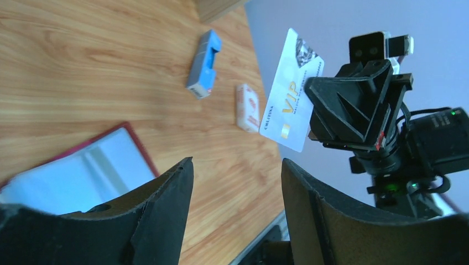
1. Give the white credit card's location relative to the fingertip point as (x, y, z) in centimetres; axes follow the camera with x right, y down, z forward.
[3.9, -3.8, 3.2]
